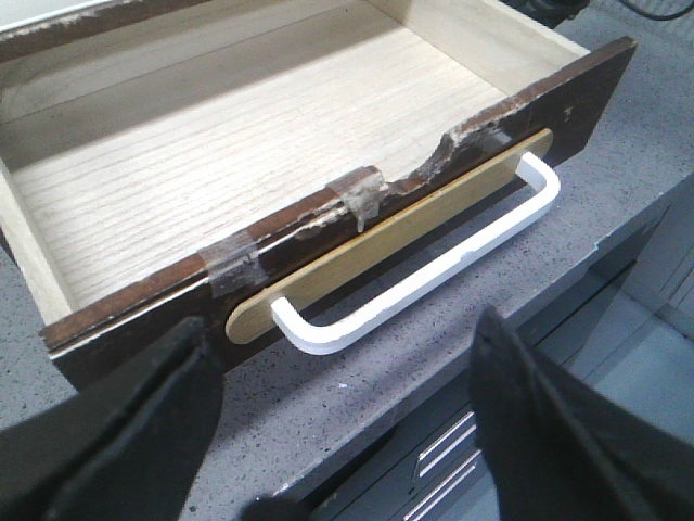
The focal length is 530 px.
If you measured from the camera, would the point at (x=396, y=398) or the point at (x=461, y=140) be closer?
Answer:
point at (x=461, y=140)
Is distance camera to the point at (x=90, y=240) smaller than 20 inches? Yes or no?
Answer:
Yes
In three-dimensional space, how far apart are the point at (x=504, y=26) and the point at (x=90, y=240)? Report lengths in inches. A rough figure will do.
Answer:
11
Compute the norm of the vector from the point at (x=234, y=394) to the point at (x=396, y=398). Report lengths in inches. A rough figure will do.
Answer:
4
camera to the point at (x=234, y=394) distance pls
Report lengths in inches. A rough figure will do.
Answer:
14
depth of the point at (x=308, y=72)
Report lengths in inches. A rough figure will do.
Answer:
15
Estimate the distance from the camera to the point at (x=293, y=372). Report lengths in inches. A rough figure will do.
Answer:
14
